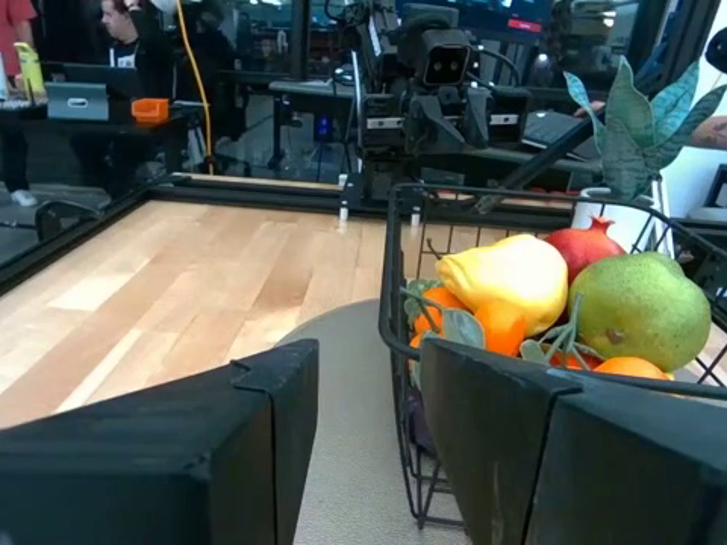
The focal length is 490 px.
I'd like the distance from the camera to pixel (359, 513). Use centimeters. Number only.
28.1
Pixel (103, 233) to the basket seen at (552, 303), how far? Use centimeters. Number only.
55.2
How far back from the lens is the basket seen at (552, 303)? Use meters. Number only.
0.349
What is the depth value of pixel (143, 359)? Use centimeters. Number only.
39.1
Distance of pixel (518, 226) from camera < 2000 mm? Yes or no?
Yes.
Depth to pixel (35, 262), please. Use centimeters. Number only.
50.9
